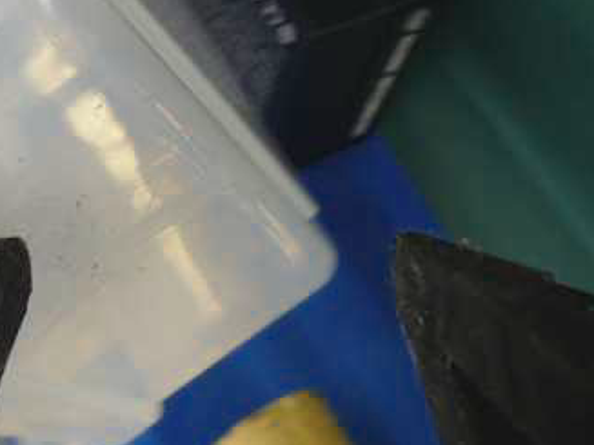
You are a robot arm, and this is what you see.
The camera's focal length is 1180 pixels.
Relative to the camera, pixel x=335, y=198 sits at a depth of 0.410 m.
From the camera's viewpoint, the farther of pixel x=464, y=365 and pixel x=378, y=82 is pixel x=378, y=82.
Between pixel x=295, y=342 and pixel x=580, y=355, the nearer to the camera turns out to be pixel x=580, y=355.
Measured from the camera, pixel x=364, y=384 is 0.383 m away.
